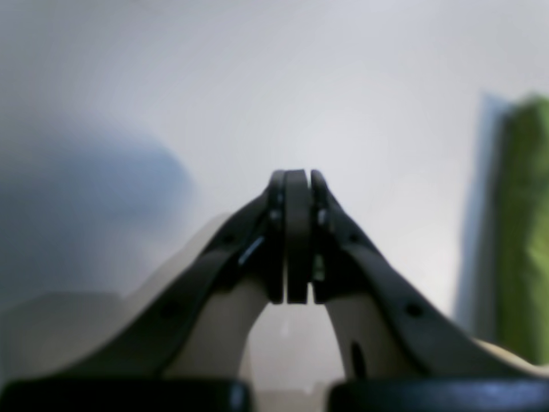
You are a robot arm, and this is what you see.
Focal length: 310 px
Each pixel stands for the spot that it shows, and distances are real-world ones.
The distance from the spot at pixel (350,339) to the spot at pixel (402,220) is 10.9 cm.
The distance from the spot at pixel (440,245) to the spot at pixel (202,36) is 17.8 cm.
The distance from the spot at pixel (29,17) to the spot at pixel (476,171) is 26.1 cm.
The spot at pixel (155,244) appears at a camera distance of 16.2 cm.
